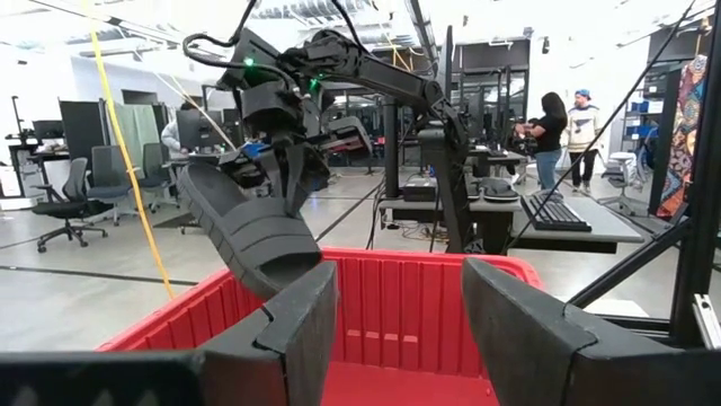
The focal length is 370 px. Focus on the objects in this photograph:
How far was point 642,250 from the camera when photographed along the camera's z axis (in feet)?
2.050

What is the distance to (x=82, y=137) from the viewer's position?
4.200 m

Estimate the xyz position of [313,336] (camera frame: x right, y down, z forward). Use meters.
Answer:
(-0.010, 0.027, 0.076)

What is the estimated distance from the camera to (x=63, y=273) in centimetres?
315.4

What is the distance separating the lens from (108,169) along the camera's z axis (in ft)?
13.911

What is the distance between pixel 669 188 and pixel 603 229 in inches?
132.35

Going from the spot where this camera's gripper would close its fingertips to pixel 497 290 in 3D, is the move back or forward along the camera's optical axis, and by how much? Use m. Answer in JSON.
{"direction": "back", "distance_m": 0.028}

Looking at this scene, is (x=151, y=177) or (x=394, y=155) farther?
(x=151, y=177)

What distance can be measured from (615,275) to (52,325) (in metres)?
3.049

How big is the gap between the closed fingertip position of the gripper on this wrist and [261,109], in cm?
33.5

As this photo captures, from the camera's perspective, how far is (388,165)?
125.4 cm

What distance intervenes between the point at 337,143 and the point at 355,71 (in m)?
0.144

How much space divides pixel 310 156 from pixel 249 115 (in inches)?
3.14

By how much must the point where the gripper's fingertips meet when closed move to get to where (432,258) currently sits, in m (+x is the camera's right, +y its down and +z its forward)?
(0.093, 0.060, 0.440)

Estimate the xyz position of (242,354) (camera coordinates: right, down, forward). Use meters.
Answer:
(-0.019, 0.023, 0.056)

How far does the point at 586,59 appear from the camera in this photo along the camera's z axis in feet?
15.716

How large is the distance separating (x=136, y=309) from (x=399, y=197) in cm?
222.8

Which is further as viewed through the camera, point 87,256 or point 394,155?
point 87,256

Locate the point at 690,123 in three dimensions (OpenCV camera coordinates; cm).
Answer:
(301.1, -76.5, 332.4)

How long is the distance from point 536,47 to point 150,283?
17.556 feet

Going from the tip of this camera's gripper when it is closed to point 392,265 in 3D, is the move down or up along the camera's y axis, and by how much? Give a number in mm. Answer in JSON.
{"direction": "down", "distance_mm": 71}

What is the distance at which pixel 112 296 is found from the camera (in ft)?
8.868

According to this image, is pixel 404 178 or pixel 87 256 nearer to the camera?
pixel 404 178

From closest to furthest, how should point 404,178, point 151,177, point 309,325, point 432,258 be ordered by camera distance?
point 309,325
point 432,258
point 404,178
point 151,177

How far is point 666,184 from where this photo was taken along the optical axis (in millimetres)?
3562

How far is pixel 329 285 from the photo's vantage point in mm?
89

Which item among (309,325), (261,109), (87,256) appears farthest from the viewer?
(87,256)
